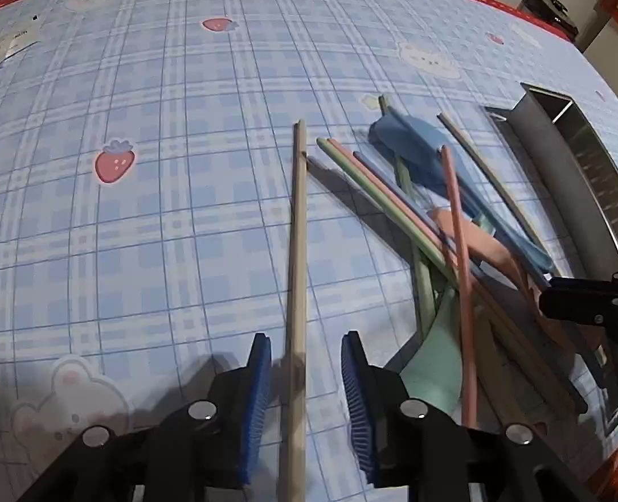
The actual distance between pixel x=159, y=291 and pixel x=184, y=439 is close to 0.098 m.
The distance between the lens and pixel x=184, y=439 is 0.065 m.
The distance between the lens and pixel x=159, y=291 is 0.151 m.
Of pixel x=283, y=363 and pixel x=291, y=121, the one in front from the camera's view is pixel x=283, y=363.
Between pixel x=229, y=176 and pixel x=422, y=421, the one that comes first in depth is pixel x=422, y=421.
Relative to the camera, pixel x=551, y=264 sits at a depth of 0.188 m.
